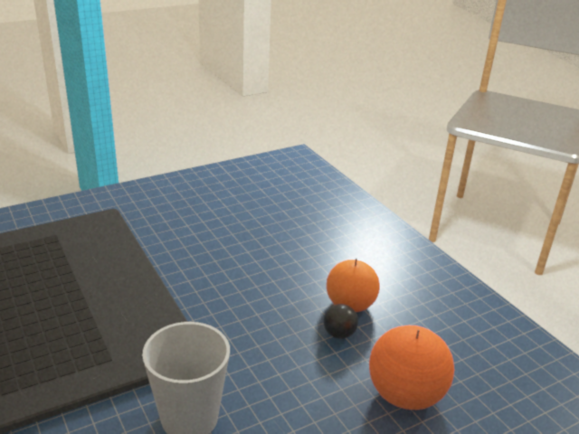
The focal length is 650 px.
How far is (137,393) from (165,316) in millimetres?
108

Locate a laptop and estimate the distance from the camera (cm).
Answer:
(23, 312), 74.2 cm

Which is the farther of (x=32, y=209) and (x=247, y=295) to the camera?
(x=32, y=209)

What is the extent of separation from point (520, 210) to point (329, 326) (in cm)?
211.4

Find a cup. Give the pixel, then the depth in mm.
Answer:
(185,362), 644 mm

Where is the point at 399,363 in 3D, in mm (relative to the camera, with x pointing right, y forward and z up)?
(105, 630, -140)

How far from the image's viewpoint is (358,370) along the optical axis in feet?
2.334

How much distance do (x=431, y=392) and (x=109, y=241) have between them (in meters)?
0.469

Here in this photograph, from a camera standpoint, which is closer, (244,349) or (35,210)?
(244,349)

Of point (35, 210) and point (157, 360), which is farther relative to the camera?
point (35, 210)

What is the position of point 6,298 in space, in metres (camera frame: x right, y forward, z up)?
(-0.333, 0.762, -0.096)

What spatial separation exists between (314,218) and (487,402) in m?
0.384

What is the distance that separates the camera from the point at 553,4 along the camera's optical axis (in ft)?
7.324

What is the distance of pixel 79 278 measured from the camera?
0.803 meters

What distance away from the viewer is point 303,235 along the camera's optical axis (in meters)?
0.930

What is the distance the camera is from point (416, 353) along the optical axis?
63.1cm

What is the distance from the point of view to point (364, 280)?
761 millimetres

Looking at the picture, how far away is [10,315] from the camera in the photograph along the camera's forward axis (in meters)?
0.737

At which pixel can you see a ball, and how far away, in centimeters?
(340, 321), 72.8 centimeters

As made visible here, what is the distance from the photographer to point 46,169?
2.746 m
